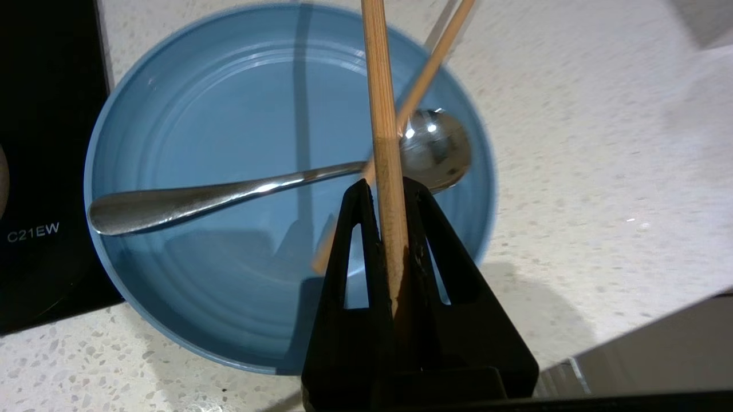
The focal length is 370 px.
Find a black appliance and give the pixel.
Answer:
(46, 143)

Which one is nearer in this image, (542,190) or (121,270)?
(121,270)

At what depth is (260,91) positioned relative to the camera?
0.724 ft

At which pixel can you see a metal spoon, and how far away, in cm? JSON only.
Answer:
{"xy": [229, 191], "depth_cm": 19.2}

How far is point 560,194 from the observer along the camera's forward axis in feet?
0.76

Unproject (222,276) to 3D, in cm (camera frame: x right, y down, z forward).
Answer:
(-7.2, 3.4, 18.8)

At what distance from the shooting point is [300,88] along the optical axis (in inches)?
8.91

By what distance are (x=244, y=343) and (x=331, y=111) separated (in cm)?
13.8

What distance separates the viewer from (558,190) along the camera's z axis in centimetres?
23.3

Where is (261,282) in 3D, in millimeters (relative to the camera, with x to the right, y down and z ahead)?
(-53, 38, 191)

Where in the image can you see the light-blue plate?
[200, 103]

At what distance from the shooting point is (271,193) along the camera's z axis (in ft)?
0.67

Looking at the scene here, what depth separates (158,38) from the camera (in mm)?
237

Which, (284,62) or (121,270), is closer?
(121,270)

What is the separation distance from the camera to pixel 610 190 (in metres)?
0.23

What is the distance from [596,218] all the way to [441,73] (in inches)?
5.16

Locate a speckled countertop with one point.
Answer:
[572,143]

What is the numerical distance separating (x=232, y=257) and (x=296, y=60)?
4.91 inches

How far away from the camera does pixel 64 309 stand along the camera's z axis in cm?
17.4

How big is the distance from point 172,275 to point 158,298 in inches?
0.58
